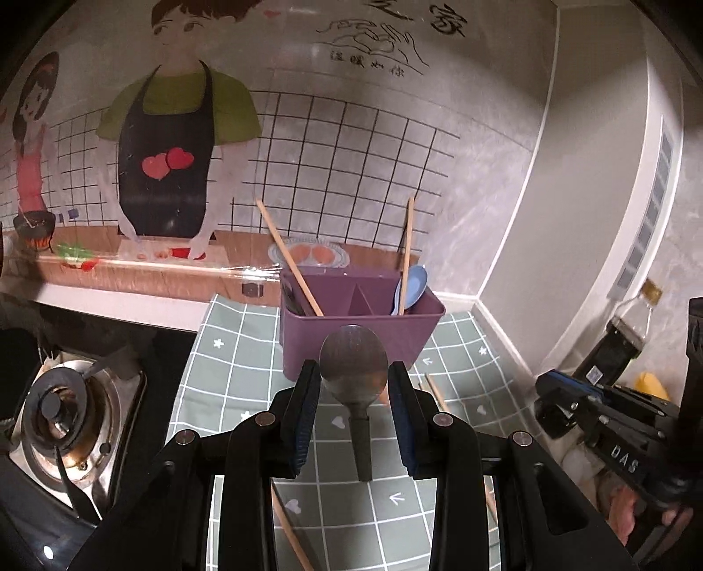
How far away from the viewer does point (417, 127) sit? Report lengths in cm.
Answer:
29 cm
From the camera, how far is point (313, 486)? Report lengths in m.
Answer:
0.21 m
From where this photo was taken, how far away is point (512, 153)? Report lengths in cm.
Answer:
32 cm
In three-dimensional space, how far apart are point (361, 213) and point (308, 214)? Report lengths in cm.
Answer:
7 cm
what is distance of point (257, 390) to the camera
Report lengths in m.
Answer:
0.29 m
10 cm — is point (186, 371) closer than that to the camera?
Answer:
no
